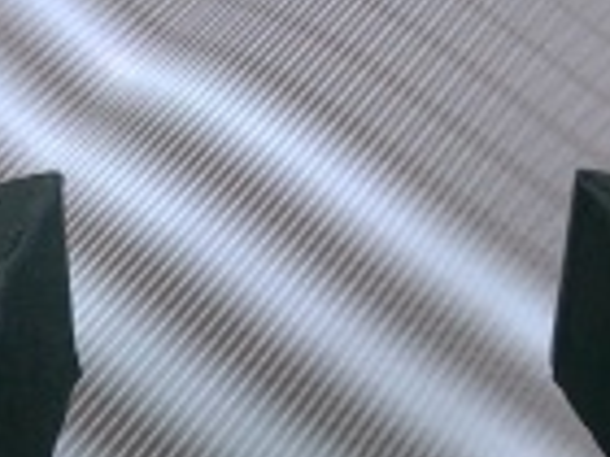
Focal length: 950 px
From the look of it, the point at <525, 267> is 17.0 cm from the camera.
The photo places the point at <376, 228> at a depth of 17.0 cm.
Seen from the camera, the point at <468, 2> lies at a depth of 20.1 cm.
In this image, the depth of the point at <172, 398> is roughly 14.9 cm.
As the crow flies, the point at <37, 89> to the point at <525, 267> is 9.5 cm.
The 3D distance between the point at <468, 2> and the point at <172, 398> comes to 10.5 cm.
